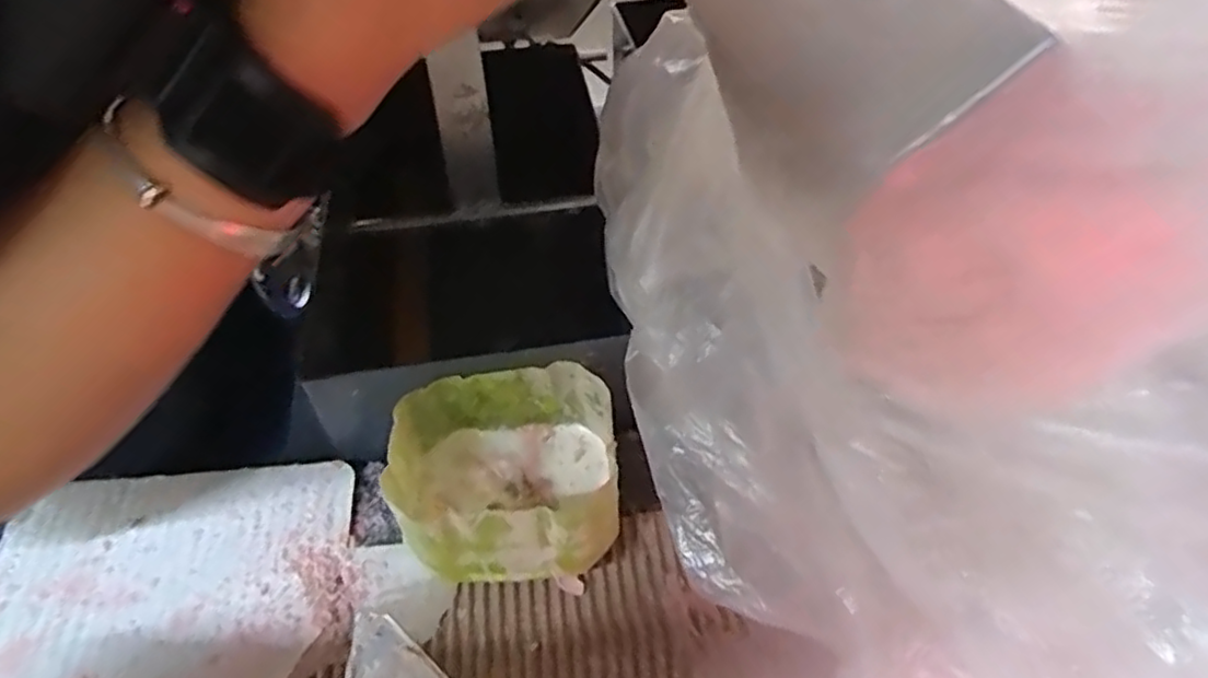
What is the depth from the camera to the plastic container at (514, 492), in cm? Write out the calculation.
Edges: (380, 477), (618, 477)
Real span across the line of sight ≈ 10.4 cm
Span in pixels = 618 - 380 = 238 px
Focal length ≈ 720 px
Distance = focal length · real span / span in pixels = 720 · 10.4 / 238 = 31.5 cm
